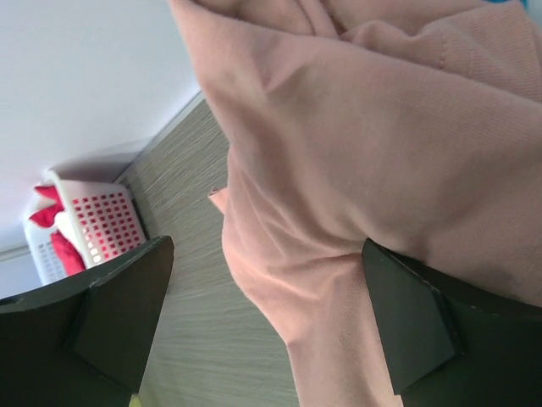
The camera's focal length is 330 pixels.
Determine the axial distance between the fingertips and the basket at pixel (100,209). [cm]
20.9 centimetres.
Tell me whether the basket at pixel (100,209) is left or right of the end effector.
Left.
